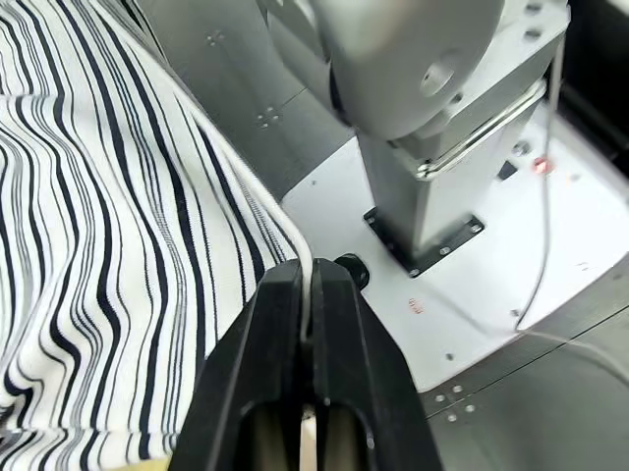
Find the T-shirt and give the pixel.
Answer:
(99, 245)

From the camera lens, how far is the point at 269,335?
0.201 feet

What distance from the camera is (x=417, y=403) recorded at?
5.4 cm

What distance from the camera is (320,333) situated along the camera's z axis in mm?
61

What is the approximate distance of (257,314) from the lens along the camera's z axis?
0.214 feet
